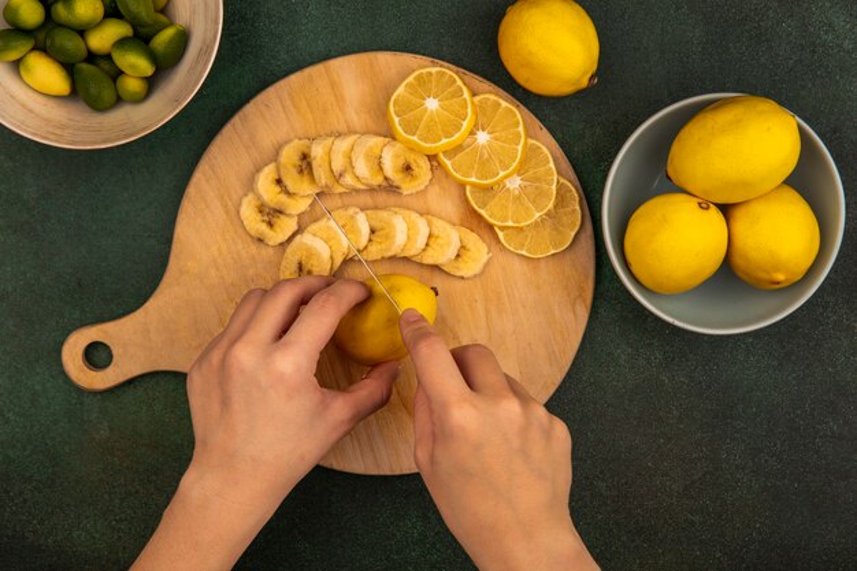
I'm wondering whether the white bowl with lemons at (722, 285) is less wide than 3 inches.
No.
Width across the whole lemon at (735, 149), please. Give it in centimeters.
6.1 centimeters.
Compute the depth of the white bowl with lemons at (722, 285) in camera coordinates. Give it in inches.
30.5 inches.
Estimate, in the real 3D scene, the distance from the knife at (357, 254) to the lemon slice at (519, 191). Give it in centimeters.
11.4 centimeters.
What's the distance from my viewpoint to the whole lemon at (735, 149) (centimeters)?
69.9 centimeters.
